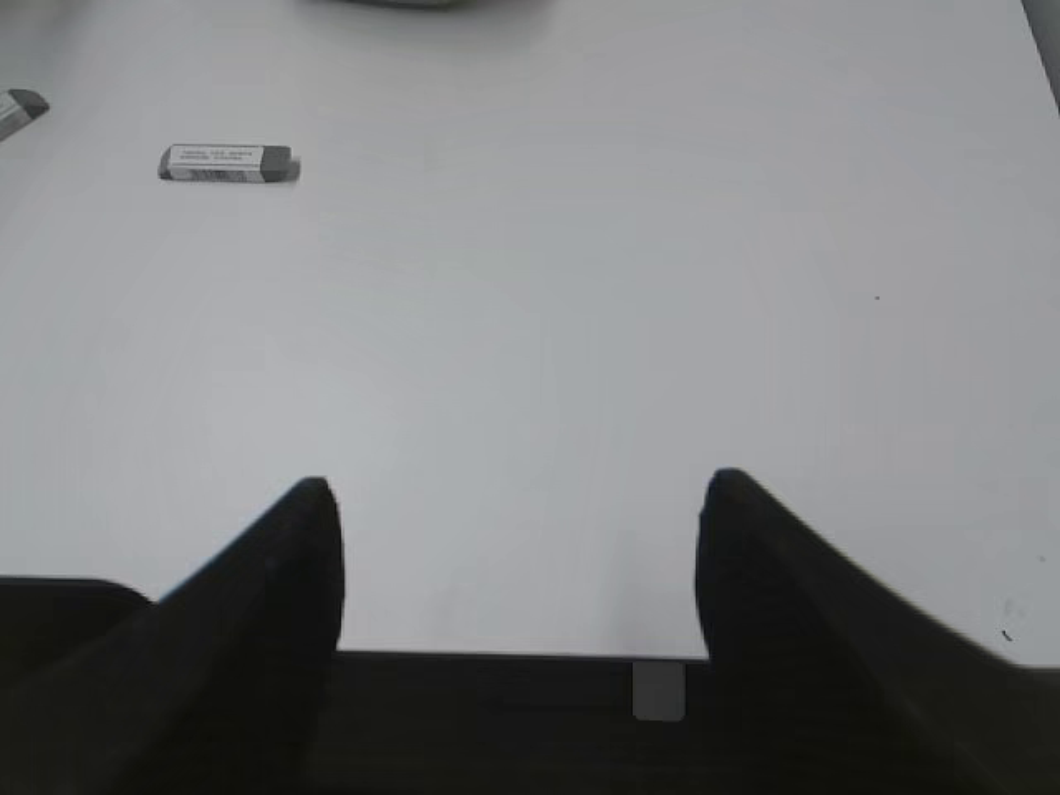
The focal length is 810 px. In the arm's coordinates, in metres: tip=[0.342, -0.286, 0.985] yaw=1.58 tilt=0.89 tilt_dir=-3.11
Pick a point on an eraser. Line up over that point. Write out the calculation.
Eraser: at (229, 163)
Going straight down, the gripper lands at: (532, 679)
Error right in the image ≈ -0.140 m
Error up in the image ≈ 0.232 m
Image right, in the arm's axes = (cos(yaw), sin(yaw)) = (cos(1.58), sin(1.58)) = (-0.009, 1.000)
Image up, in the arm's axes = (-sin(yaw), cos(yaw)) = (-1.000, -0.009)
Move = error right × image right + error up × image up = -0.140 × (-0.009, 1.000) + 0.232 × (-1.000, -0.009) = (-0.231, -0.142) m
New position = tip + move = (0.342, -0.286) + (-0.231, -0.142) = (0.111, -0.428) m
Distance to move = √((-0.231)² + (-0.142)²) = 0.271 m
Lined up before moving (within 0.02 m)? 0.271 ≥ 0.02, so no
